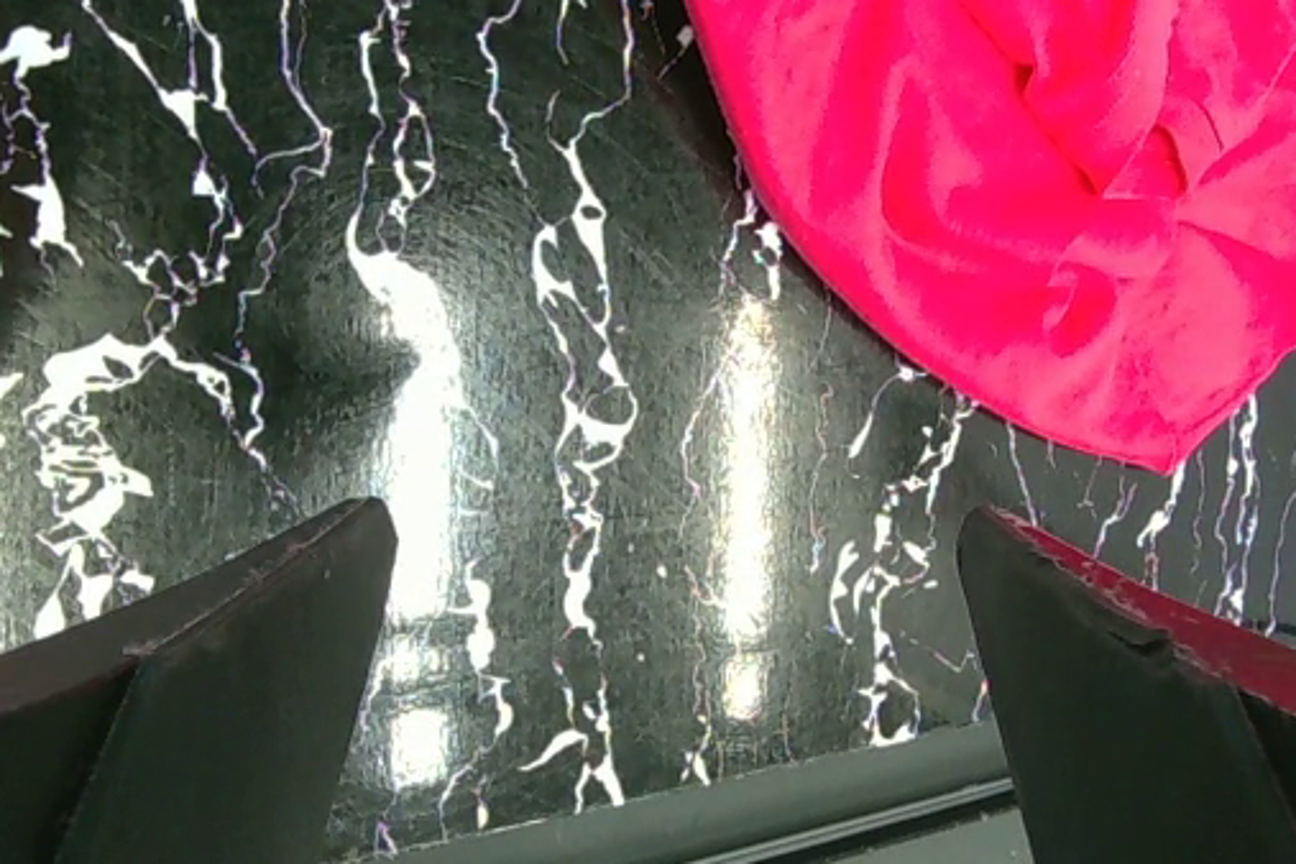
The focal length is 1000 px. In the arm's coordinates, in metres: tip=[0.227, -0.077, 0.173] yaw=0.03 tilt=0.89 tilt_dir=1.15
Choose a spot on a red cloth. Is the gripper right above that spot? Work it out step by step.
Red cloth: at (1046, 85)
Where the gripper would land: (417, 419)
Gap right in the picture ≈ 0.214 m
Gap up in the picture ≈ 0.115 m
Picture right, in the arm's axes = (cos(yaw), sin(yaw)) = (cos(0.03), sin(0.03)) = (1.000, 0.030)
Picture up, in the arm's axes = (-sin(yaw), cos(yaw)) = (-0.030, 1.000)
Move = gap right × picture right + gap up × picture up = 0.214 × (1.000, 0.030) + 0.115 × (-0.030, 1.000) = (0.211, 0.121) m
New position = tip + move = (0.227, -0.077) + (0.211, 0.121) = (0.438, 0.044) m
Length of the move = √(0.211² + 0.121²) = 0.243 m
Lined up (within 0.02 m)? 0.243 ≥ 0.02, so no
